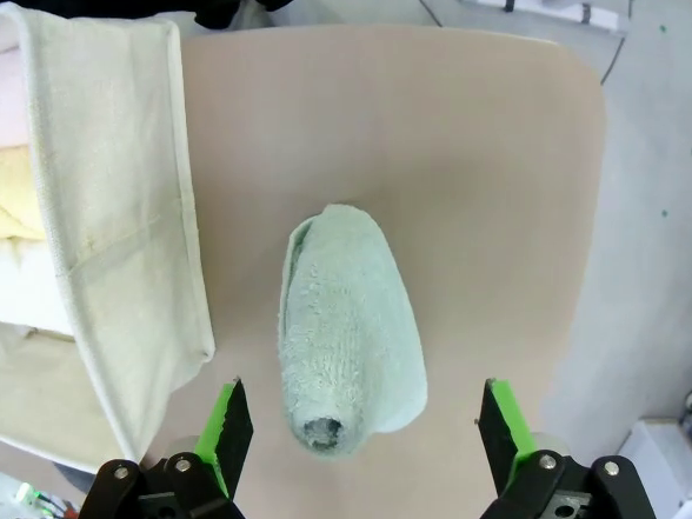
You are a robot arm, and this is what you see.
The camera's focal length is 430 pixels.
The depth of the point at (x=198, y=335) exceeds that of the point at (x=68, y=285) by 14.5 cm.
The estimated depth of the point at (x=305, y=77) from the camera is 26.4 cm.
Of the point at (x=385, y=443) and the point at (x=679, y=259), the one nearer the lens is the point at (x=385, y=443).
From the lens, the point at (x=498, y=15) is about 98.7 cm away.
The distance of the point at (x=679, y=259) from the point at (x=385, y=443) is about 141.2 cm.
A string stretched from the point at (x=198, y=335) to the point at (x=68, y=285) would measure 15.3 cm.
